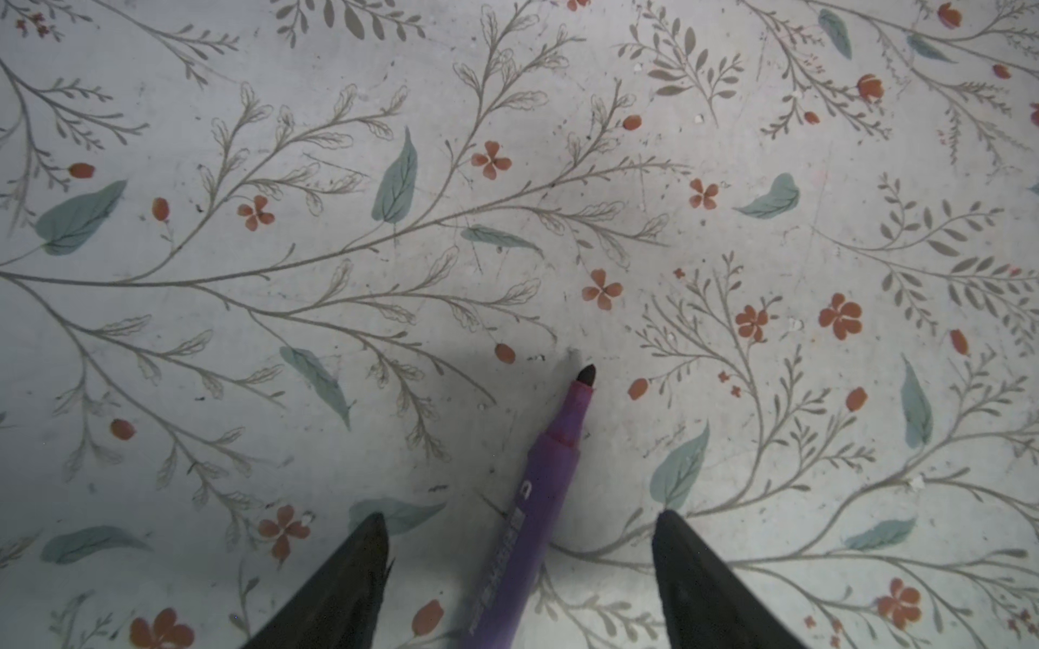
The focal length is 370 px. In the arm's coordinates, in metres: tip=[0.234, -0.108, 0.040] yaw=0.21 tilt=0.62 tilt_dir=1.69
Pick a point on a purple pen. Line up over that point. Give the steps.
Purple pen: pixel (540, 488)
Going straight down, the gripper lands at: (513, 508)
Gap right in the image ≈ 0.008 m
Gap up in the image ≈ 0.005 m
Image right, in the arm's axes = (cos(yaw), sin(yaw)) = (cos(0.21), sin(0.21)) = (0.978, 0.208)
Image up, in the arm's axes = (-sin(yaw), cos(yaw)) = (-0.208, 0.978)
Move = gap right · image right + gap up · image up = 0.008 · (0.978, 0.208) + 0.005 · (-0.208, 0.978) = (0.007, 0.007) m
Goal = tip + move = (0.234, -0.108) + (0.007, 0.007) = (0.241, -0.101) m
Distance to move = √(0.007² + 0.007²) = 0.010 m
Lined up already (within 0.02 m)? 0.010 < 0.02, so yes
